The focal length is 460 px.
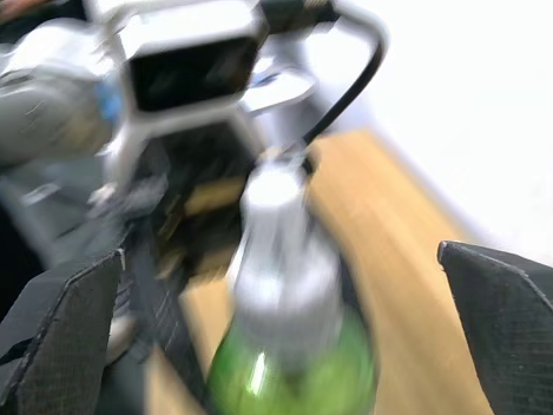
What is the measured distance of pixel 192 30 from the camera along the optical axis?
0.410 ft

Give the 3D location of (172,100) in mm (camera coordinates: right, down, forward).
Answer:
(-33, -33, 143)

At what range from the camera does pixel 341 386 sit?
0.112 m

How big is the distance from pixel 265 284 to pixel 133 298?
0.172 feet

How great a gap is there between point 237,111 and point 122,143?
43mm

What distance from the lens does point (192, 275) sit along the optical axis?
175mm

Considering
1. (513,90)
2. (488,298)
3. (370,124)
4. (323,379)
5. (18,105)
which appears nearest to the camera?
(488,298)

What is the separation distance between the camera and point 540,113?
318 millimetres

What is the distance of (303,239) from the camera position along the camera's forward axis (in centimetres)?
9.9

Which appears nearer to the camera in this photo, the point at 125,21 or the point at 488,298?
the point at 488,298

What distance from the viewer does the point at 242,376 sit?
0.115 m

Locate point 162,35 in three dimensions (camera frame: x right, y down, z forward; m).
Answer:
(-0.031, -0.046, 0.123)

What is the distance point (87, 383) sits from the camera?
0.255 feet

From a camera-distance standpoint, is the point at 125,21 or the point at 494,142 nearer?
the point at 125,21

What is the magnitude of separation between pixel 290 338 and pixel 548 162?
289 mm

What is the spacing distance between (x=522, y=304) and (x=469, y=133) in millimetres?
361

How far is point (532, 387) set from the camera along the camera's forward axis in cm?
7.4

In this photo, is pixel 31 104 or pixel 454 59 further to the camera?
pixel 454 59

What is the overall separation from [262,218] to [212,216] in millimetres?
79

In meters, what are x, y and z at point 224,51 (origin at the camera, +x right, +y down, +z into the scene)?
(-0.015, -0.045, 0.132)

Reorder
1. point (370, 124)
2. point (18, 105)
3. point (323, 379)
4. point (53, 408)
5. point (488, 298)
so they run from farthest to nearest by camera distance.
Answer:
point (370, 124) > point (18, 105) > point (323, 379) > point (488, 298) > point (53, 408)

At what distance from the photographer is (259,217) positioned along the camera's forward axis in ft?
0.305

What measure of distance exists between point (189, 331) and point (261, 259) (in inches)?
1.81
